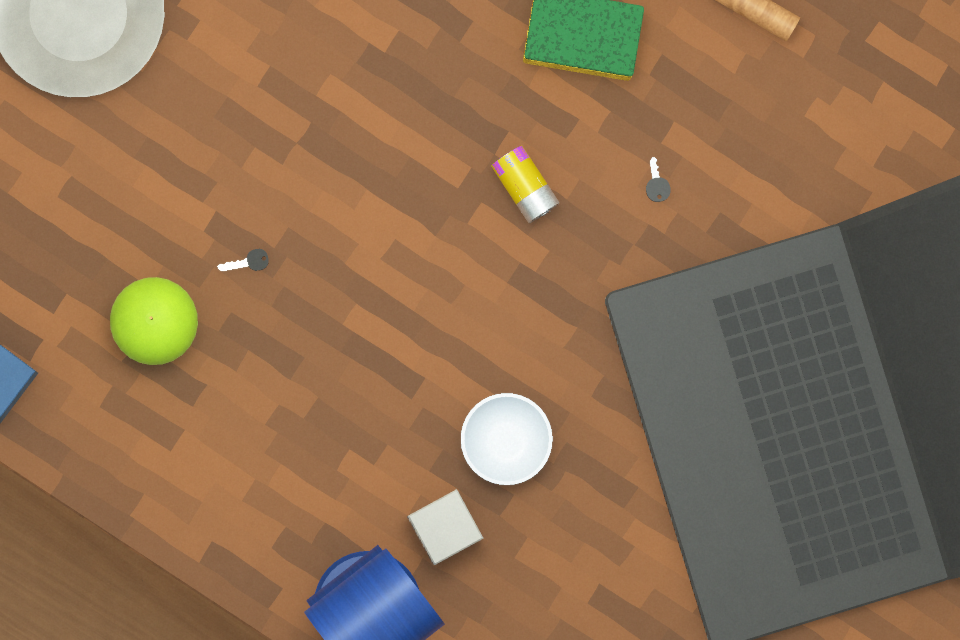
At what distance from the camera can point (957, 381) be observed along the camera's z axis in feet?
10.201

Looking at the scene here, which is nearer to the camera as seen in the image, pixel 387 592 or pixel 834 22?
pixel 387 592

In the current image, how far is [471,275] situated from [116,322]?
1.040 ft

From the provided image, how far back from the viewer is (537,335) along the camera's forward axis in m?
3.206

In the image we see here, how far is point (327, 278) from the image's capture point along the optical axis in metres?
3.203

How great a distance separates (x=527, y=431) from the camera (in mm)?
3196

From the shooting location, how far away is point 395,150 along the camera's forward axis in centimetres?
321.3

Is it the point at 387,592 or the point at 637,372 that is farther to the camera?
the point at 637,372

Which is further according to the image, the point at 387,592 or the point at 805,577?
the point at 805,577

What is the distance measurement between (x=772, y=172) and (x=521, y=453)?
335 mm

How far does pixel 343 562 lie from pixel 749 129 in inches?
20.72

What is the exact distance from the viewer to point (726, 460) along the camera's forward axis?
10.475ft

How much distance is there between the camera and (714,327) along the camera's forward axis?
3200 mm

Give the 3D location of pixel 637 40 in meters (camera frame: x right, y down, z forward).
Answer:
(0.138, -0.245, 3.192)

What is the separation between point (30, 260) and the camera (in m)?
3.195

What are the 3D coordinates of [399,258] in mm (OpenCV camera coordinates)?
(-71, -54, 3207)

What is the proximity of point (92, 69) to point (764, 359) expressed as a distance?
64.4 cm

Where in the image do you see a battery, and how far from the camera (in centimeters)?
(525, 184), 318.2 centimeters

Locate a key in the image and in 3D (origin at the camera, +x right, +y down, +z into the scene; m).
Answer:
[657,184], at (0.157, -0.120, 3.216)
